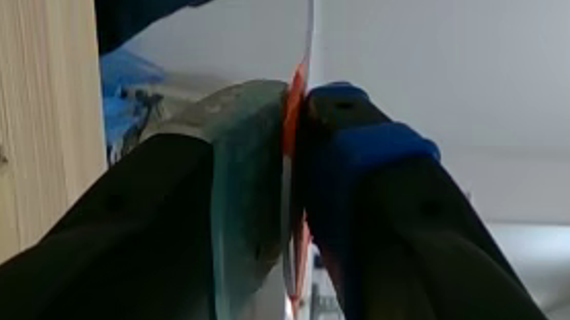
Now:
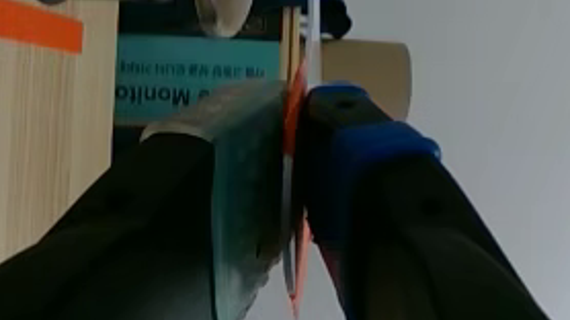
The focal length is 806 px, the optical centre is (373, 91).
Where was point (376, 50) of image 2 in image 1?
out of view
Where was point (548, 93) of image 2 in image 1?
out of view
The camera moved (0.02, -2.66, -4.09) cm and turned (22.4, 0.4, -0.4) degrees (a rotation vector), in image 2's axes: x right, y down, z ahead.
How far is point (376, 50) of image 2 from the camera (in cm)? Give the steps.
In image 1: out of view, so can't triangulate
Estimated depth: about 67.7 cm
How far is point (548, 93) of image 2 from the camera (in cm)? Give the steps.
In image 1: out of view, so can't triangulate
Estimated depth: about 123.4 cm
